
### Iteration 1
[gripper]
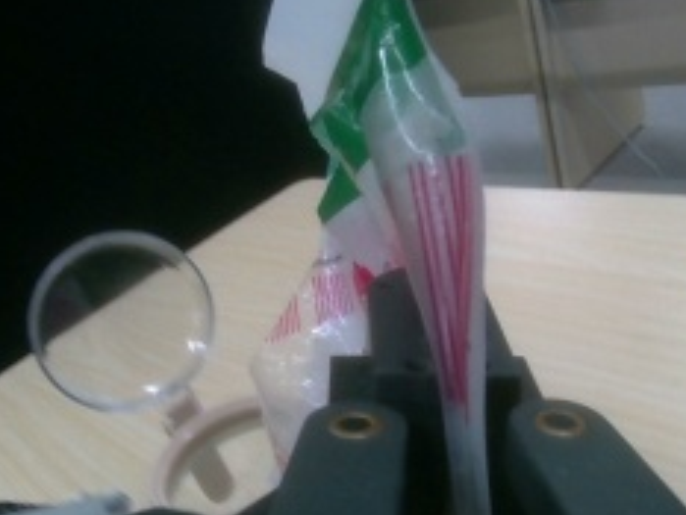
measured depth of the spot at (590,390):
35.7 centimetres
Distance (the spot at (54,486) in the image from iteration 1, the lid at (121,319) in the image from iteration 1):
21.9 centimetres

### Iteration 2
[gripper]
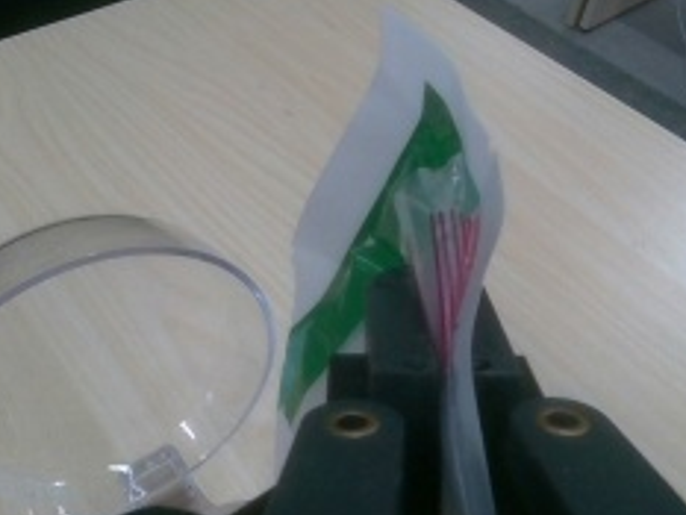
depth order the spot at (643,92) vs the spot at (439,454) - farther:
the spot at (643,92)
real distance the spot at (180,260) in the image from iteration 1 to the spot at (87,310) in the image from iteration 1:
4.6 centimetres

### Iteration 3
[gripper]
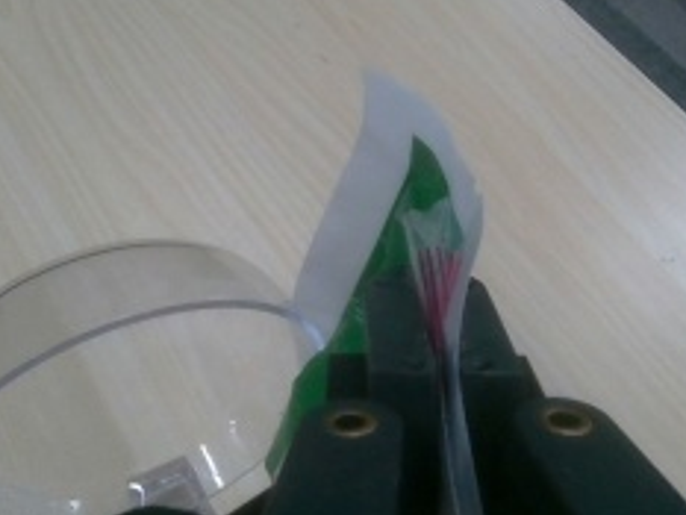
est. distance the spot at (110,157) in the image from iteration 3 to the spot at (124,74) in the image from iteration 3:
5.9 centimetres

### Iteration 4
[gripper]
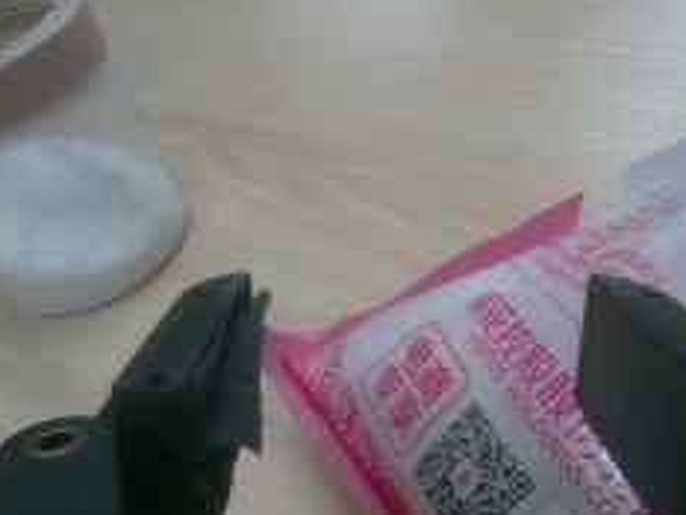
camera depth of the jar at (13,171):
19.5 centimetres

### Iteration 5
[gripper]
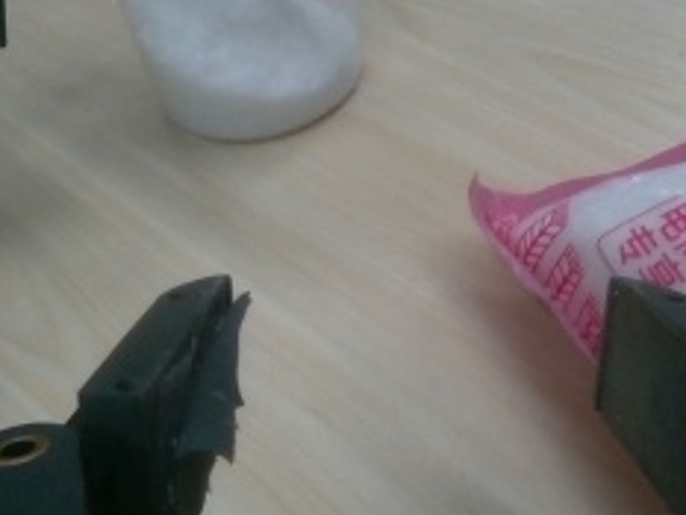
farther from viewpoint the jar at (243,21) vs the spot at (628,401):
the jar at (243,21)
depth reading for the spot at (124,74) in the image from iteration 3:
36.3 centimetres
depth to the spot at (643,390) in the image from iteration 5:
7.9 centimetres
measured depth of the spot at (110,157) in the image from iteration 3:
33.4 centimetres
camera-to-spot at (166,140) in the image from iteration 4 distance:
31.6 centimetres
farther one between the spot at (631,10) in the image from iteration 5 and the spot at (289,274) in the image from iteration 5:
the spot at (631,10) in the image from iteration 5
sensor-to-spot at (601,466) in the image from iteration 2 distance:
6.2 centimetres
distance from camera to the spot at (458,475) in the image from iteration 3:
7.6 centimetres
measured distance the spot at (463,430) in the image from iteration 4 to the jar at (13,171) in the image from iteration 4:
15.4 centimetres
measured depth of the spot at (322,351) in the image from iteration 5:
17.1 centimetres
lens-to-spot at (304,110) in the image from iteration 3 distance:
37.1 centimetres
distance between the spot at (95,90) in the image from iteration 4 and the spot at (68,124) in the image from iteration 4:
1.5 centimetres
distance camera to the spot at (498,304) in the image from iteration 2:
34.1 centimetres
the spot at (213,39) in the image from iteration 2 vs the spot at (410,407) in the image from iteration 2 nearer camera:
the spot at (410,407) in the image from iteration 2
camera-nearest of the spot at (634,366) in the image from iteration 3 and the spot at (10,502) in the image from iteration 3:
the spot at (10,502) in the image from iteration 3
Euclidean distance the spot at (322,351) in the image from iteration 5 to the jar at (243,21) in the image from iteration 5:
10.2 centimetres
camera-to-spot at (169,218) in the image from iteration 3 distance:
32.0 centimetres
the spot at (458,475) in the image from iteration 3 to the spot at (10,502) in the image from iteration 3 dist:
10.5 centimetres
